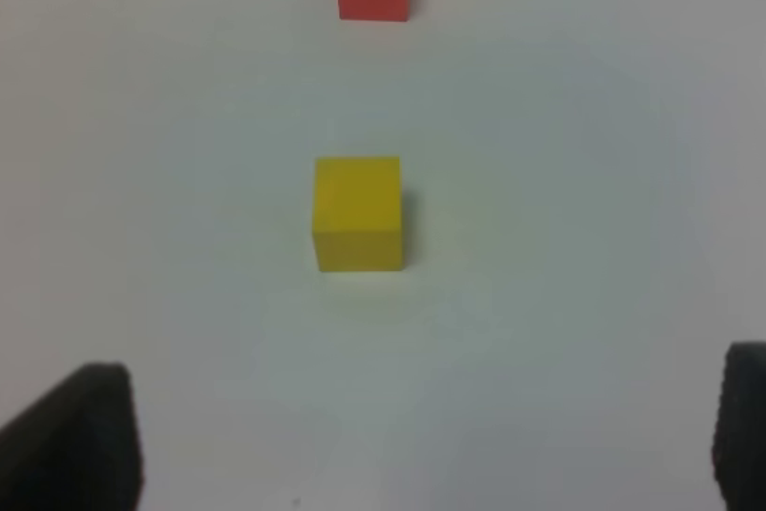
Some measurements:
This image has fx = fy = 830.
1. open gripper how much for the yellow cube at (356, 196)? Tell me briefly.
Around 37 millimetres across.
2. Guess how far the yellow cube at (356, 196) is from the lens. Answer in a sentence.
That's 359 millimetres.
